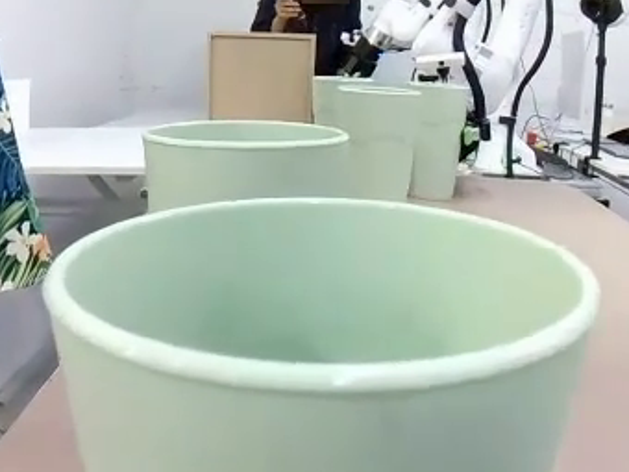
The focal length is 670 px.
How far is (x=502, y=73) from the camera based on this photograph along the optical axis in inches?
79.87

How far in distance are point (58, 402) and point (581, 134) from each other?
293.5 cm

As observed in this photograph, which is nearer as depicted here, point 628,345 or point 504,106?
point 628,345

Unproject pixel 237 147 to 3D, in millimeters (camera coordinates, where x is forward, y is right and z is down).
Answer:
(242, -28, -33)

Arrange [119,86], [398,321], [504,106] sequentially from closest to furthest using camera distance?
[398,321] < [504,106] < [119,86]

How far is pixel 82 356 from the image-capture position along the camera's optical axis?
0.073 metres

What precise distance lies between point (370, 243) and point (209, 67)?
2432mm

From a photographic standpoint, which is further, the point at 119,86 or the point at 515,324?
the point at 119,86

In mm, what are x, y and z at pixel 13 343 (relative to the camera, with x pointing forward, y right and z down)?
(2186, -1060, 368)

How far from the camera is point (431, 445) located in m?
0.068

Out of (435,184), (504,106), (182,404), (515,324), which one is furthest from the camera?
(504,106)

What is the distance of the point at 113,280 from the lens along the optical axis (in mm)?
112

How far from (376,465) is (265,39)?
246.4 centimetres

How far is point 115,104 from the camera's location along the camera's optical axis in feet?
10.810

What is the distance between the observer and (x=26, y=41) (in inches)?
83.28

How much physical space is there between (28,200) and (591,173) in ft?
6.689

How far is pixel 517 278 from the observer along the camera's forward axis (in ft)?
0.360

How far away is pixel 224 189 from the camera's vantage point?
9.68 inches

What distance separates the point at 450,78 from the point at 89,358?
1.047 m

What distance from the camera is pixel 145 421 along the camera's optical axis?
0.229 ft

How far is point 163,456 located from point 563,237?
771 millimetres

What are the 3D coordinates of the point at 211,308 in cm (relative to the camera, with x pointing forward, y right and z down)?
(13.0, -2.0, 1.4)
